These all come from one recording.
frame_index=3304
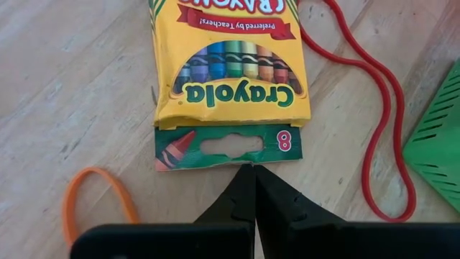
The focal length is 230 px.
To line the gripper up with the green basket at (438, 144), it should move 86mm to the right and 13mm up.
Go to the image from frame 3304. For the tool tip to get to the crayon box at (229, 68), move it 11mm to the left, 47mm up and 0mm back.
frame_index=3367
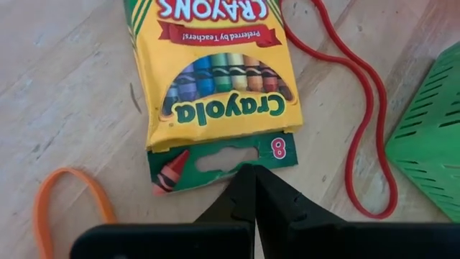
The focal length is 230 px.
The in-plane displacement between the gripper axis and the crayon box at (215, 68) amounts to 17mm to the left and 47mm up.
